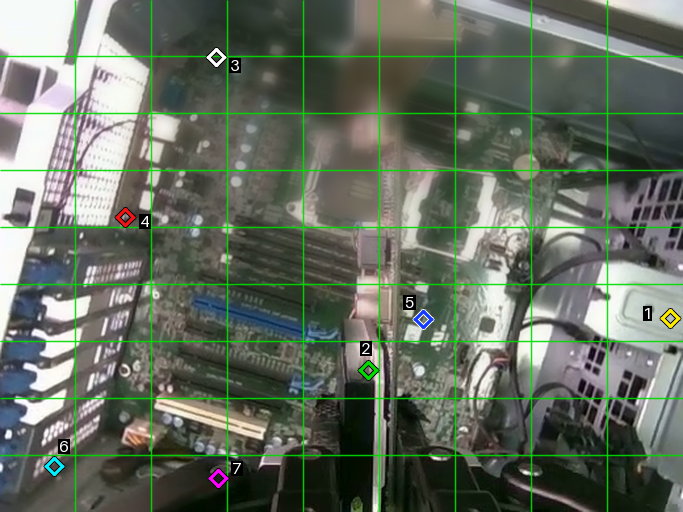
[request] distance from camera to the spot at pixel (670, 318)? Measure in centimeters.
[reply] ~31.2cm
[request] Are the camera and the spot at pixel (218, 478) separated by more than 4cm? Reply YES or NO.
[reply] YES
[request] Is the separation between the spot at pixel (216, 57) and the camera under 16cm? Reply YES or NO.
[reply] NO
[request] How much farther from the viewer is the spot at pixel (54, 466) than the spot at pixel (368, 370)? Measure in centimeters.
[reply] ~19.6cm
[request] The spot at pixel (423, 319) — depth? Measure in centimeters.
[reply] ~39.4cm
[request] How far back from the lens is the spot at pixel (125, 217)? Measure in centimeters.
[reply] ~36.9cm
